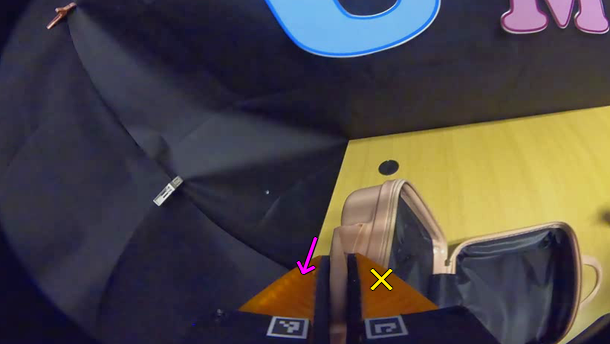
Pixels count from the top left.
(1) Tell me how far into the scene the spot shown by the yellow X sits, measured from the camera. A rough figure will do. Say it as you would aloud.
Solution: Four inches
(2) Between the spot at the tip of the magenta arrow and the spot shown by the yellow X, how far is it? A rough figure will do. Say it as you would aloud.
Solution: Two inches
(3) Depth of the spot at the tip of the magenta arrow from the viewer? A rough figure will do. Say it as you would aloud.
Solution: Five inches
